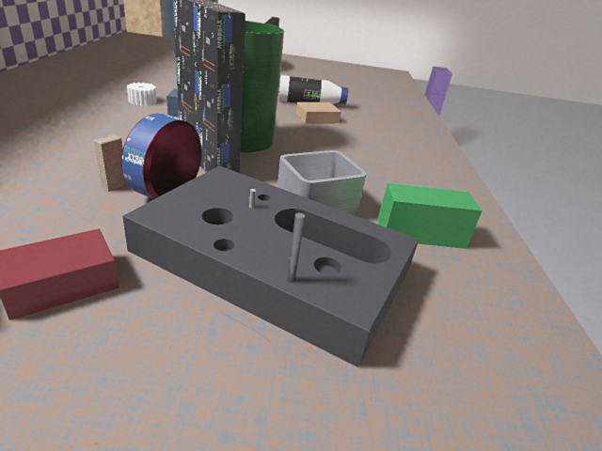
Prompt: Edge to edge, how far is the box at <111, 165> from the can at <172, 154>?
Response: approximately 2.8cm

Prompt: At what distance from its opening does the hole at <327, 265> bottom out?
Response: approximately 0.8cm

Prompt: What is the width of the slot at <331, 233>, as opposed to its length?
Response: approximately 3.8cm

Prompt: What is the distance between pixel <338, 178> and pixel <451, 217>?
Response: approximately 11.8cm

